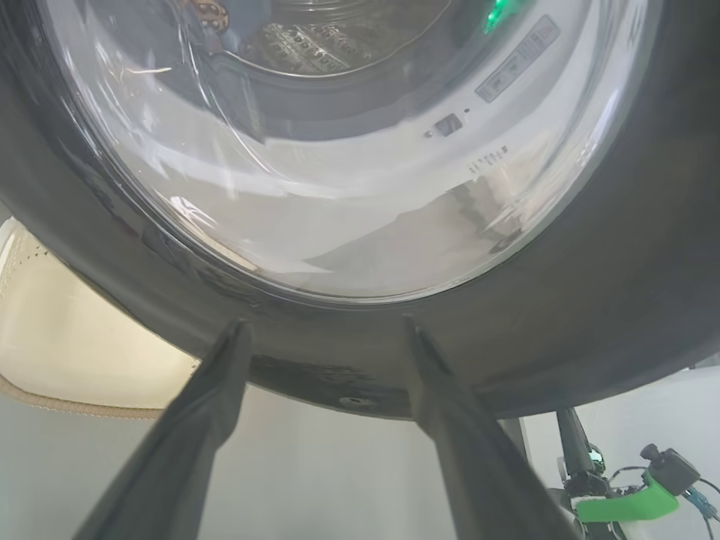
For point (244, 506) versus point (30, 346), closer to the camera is point (30, 346).
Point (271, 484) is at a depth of 0.556 m.
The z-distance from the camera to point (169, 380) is 0.519 m.
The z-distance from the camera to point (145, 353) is 0.511 m.
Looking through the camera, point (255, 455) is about 0.555 m away.
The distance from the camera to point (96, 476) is 0.405 m.
